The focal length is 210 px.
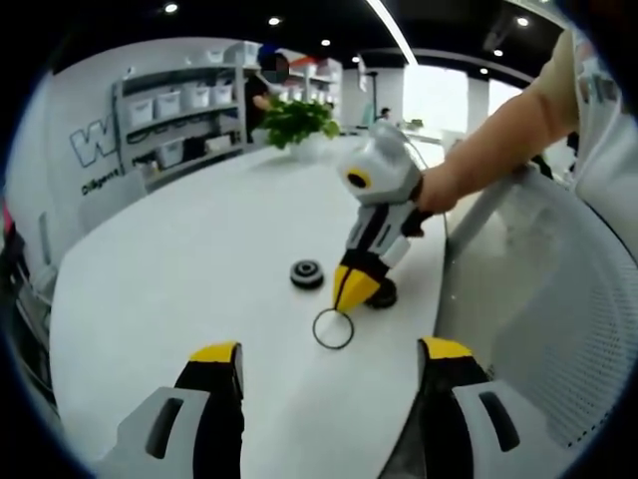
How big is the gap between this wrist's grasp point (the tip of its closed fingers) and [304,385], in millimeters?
86

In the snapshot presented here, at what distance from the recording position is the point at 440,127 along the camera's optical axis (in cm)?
387.5

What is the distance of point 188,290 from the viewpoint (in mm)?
259

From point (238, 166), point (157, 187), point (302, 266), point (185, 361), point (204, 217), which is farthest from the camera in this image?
point (157, 187)

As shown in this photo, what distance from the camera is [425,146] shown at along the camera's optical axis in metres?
1.38

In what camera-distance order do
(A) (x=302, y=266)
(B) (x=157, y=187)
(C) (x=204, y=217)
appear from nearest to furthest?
(A) (x=302, y=266) → (C) (x=204, y=217) → (B) (x=157, y=187)

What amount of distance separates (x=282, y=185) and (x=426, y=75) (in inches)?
207.76

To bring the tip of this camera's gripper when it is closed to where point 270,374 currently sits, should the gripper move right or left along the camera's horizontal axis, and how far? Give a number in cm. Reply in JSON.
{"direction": "left", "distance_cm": 5.6}

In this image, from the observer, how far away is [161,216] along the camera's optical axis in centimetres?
50.1

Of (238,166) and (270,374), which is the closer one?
(270,374)

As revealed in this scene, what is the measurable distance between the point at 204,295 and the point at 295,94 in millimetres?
3570

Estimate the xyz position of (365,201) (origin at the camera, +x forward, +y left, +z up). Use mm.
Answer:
(241, -45, 51)

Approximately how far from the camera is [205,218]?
0.45 metres

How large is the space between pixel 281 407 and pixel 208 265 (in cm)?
24.8

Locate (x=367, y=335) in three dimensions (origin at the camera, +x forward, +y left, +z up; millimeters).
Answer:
(205, -43, -95)

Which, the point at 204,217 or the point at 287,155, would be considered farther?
the point at 287,155

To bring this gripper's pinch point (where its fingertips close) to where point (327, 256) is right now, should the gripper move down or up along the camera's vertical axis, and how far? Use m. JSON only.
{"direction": "up", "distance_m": 0.041}

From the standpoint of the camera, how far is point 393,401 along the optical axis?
0.469ft

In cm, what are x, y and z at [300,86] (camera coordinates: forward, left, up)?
(280.8, 43.1, 265.3)

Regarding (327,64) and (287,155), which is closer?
(287,155)

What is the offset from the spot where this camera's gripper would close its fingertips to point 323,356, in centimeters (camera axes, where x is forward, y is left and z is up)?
(7.2, 0.6, -5.0)

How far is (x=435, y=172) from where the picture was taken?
0.734 ft

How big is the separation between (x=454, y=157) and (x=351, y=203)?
0.908ft

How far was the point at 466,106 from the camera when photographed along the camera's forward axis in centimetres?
328.0

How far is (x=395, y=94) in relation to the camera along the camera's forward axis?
3971 mm

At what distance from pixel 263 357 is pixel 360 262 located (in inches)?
5.54

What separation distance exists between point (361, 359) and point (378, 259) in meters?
0.10
